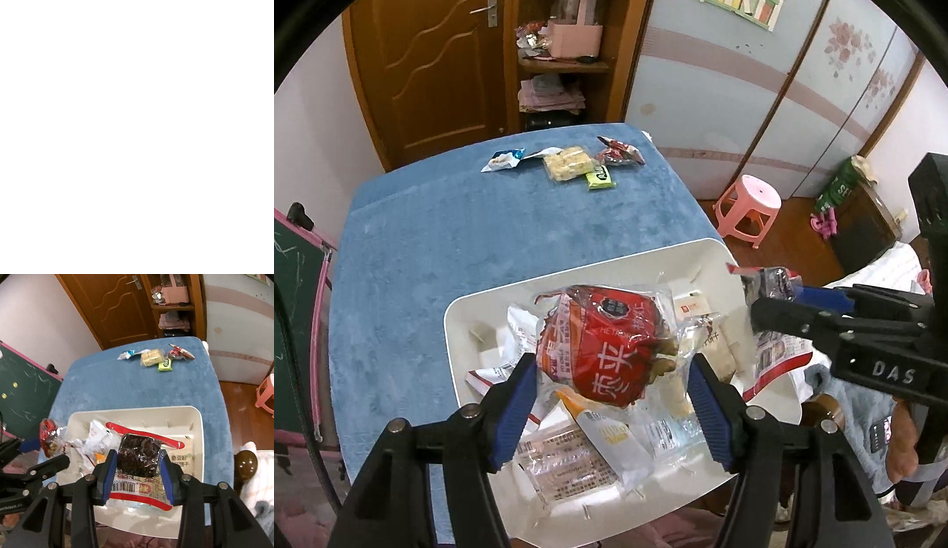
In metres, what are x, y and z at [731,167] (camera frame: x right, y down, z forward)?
(0.646, -0.581, 1.282)

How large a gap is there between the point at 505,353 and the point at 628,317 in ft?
0.76

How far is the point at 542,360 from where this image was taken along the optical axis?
9.9 centimetres

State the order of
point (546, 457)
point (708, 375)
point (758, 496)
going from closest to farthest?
point (758, 496), point (708, 375), point (546, 457)

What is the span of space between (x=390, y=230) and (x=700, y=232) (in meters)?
0.52

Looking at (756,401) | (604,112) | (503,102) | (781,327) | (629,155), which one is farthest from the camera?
(503,102)

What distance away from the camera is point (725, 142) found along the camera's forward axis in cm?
111.6

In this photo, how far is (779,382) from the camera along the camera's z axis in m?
0.24

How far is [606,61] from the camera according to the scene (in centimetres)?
73.9

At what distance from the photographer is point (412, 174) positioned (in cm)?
40.4

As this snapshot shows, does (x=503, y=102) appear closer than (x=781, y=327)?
No

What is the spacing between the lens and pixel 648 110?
887 mm

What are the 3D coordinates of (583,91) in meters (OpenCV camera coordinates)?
(-0.122, -0.830, 1.023)

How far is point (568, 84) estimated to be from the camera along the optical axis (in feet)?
3.44

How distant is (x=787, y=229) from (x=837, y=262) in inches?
22.18

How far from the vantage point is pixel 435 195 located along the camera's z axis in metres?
0.38

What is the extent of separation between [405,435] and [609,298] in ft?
0.29

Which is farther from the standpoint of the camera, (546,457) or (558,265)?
(558,265)

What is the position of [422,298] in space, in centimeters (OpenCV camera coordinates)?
(-24.9, 2.9, 29.6)

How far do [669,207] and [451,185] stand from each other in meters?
0.38

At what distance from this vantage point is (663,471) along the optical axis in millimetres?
240

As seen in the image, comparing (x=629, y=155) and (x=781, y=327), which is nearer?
(x=781, y=327)

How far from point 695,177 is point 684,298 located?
3.794 ft
